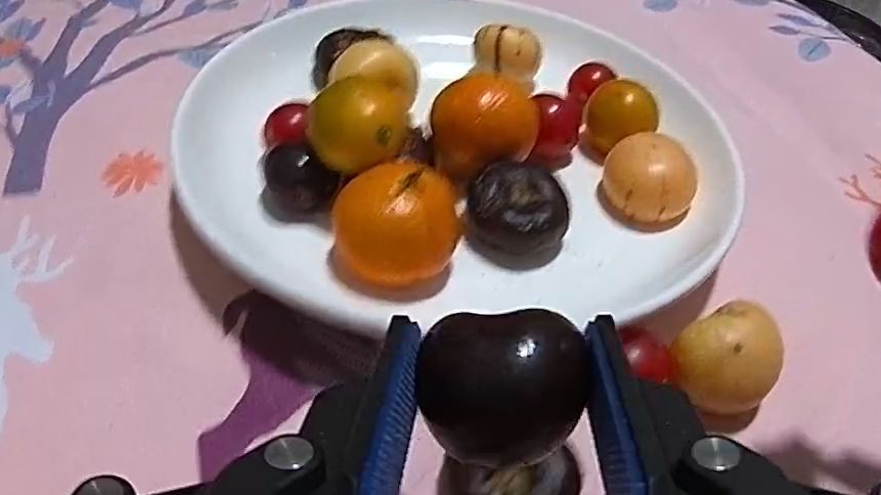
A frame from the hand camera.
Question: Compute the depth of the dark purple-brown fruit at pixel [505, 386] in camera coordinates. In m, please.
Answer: 0.107 m.

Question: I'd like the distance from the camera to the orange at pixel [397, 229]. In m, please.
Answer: 0.209 m.

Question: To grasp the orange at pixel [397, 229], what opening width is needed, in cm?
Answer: 4.3 cm.

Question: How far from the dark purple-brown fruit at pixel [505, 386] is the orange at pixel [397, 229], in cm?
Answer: 11.0 cm.

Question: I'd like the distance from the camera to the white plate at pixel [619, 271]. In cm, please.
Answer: 24.9 cm.

